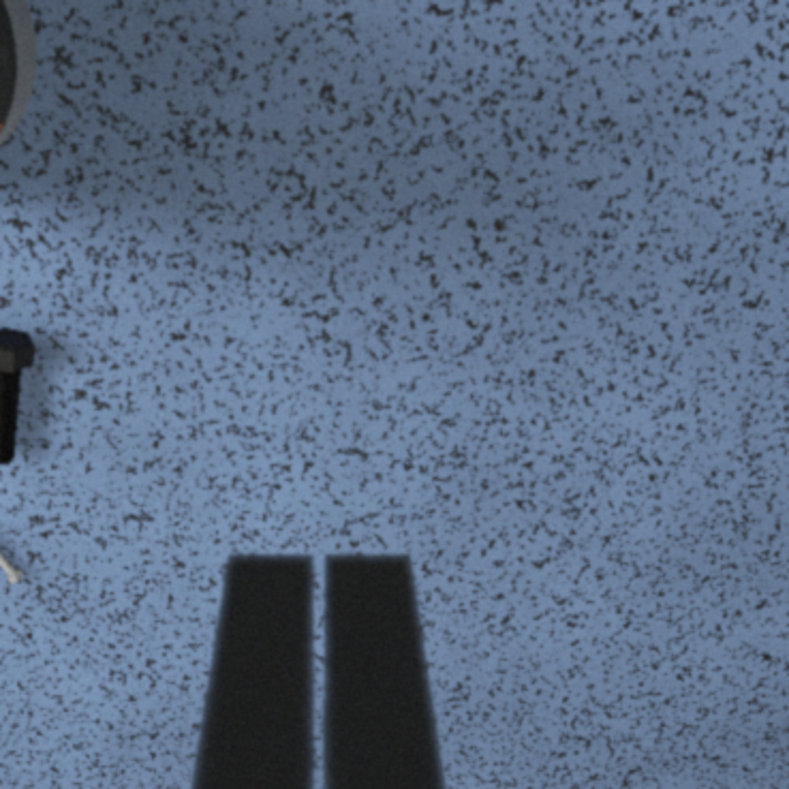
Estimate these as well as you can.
Prompt: Check the wrist cam and decide if the hand goes up or down to aim at the surface at (140,678). Answer in JSON.
Response: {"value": "down"}

Prompt: can u tell if the bolt seen at (5,388) is left or right of gripper
Answer in JSON.
Response: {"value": "left"}

Prompt: Tell me the sideways distance I'd have to cover to line up with the surface at (184,458). (in cm) Answer in JSON. Count right as positive.
Response: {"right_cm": -4.2}

Prompt: Left or right of the gripper: the surface at (591,529)? Answer in JSON.
Response: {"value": "right"}

